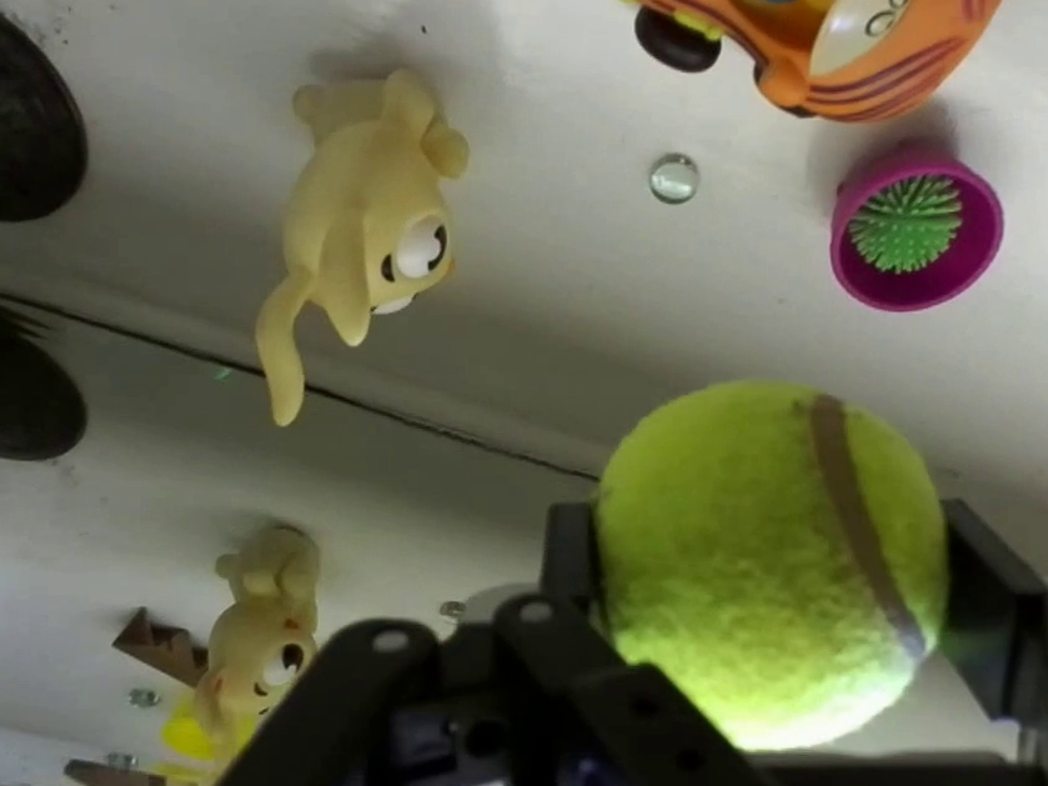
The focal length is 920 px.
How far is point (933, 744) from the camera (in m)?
0.62
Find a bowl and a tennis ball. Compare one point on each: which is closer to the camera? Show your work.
Bowl: at (932, 289), depth: about 34.4 cm
Tennis ball: at (751, 587), depth: about 13.1 cm
Depths: 13.1 < 34.4
Closer: tennis ball
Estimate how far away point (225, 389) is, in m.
0.44
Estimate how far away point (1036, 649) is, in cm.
12.0
